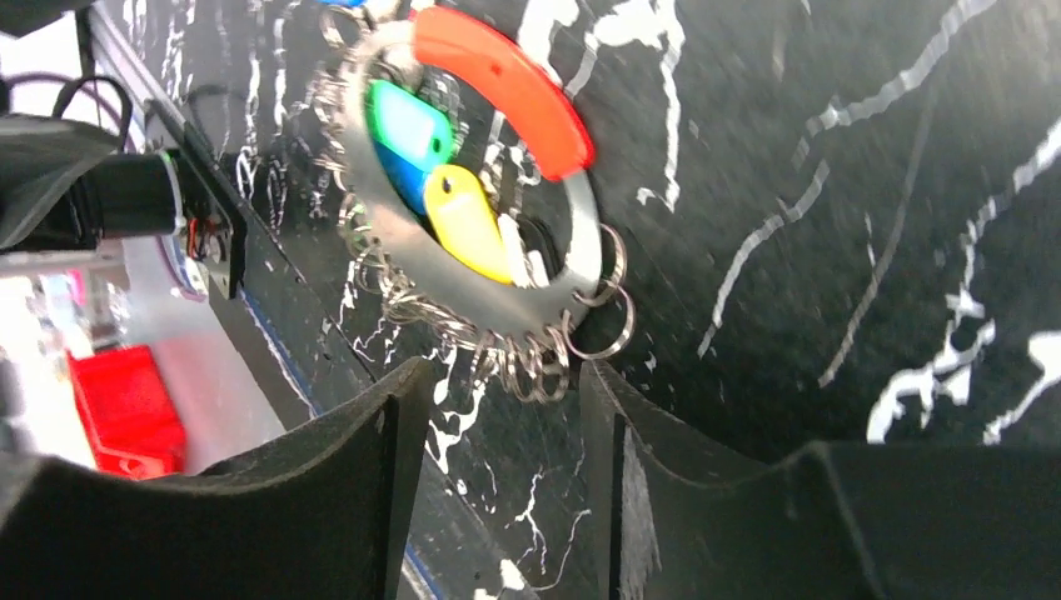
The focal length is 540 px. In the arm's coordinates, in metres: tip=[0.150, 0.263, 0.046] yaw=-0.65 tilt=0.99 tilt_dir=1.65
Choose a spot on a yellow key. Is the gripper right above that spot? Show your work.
Yellow key: pixel (462, 218)
Where the gripper would land: (565, 350)
Error right in the picture ≈ -0.041 m
Error up in the picture ≈ 0.039 m
Picture right, in the arm's axes = (cos(yaw), sin(yaw)) = (cos(-0.65), sin(-0.65)) = (0.796, -0.605)
Picture up, in the arm's axes = (-sin(yaw), cos(yaw)) = (0.605, 0.796)
Move = error right * picture right + error up * picture up = -0.041 * (0.796, -0.605) + 0.039 * (0.605, 0.796) = (-0.009, 0.056) m
Goal = tip + move = (0.150, 0.263) + (-0.009, 0.056) = (0.141, 0.319) m
Distance to move = sqrt((-0.009)^2 + 0.056^2) = 0.057 m
Lined up (within 0.02 m)? 0.057 >= 0.02, so no
